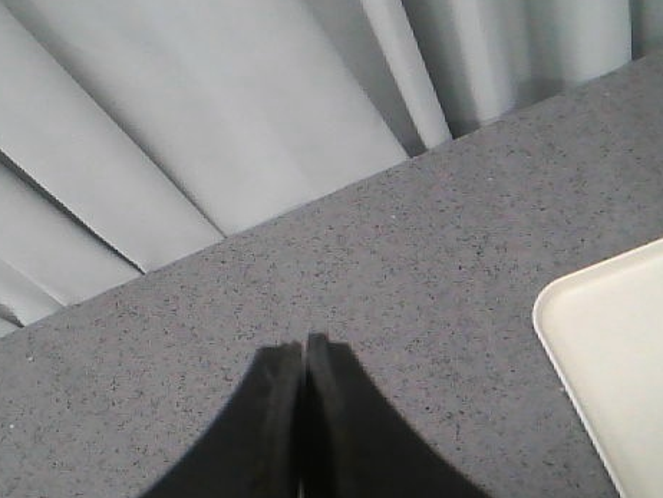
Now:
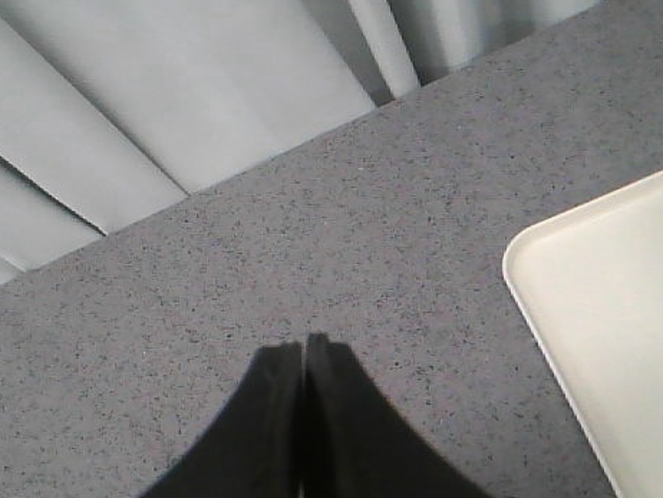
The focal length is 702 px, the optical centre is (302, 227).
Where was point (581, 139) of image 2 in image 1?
[610, 195]
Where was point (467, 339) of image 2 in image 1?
[497, 386]
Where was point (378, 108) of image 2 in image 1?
[410, 158]
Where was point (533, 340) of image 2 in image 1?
[562, 390]
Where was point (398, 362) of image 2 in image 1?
[428, 407]
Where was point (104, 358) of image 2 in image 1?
[140, 393]
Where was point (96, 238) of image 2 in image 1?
[136, 276]
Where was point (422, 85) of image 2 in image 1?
[454, 138]
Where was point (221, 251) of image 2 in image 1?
[256, 292]
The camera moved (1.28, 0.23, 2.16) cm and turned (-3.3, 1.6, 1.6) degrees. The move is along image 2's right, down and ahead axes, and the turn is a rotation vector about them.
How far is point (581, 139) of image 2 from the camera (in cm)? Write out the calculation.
Same point in image 1: (610, 195)
Lens distortion: small
With the camera's turn undone = (610, 195) rotated by (3.3, -1.6, -1.6) degrees = (587, 147)
Shift in y = 147 - 139 = 8 px, too small to triangulate
Estimated depth: about 53.3 cm
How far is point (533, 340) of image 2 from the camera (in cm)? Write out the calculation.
Same point in image 1: (562, 390)
Lens distortion: small
With the camera's turn undone = (562, 390) rotated by (3.3, -1.6, -1.6) degrees = (541, 340)
Shift in x = 541 - 533 = 8 px, too small to triangulate
Estimated depth: about 46.6 cm
